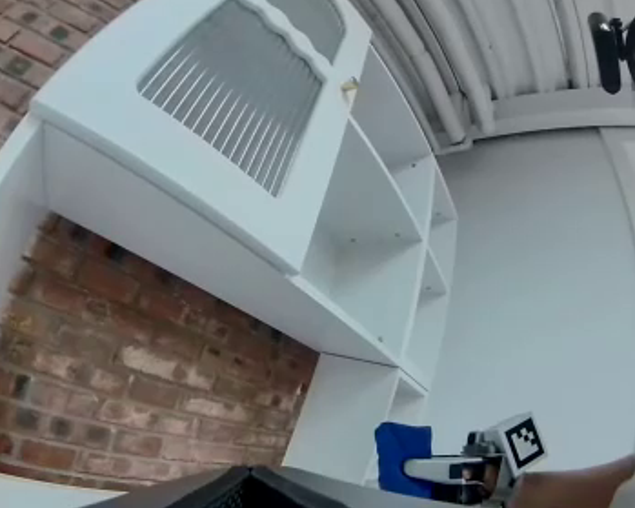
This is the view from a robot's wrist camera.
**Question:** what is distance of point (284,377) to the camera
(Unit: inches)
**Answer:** 28.5 in

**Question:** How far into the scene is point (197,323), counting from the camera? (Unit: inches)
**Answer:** 21.0 in

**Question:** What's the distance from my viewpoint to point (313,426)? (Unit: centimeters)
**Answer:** 59.8 cm

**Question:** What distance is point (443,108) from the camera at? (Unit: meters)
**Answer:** 1.300 m

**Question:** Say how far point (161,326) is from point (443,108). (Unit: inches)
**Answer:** 58.4 in

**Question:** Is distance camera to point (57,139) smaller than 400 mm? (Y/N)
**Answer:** Y

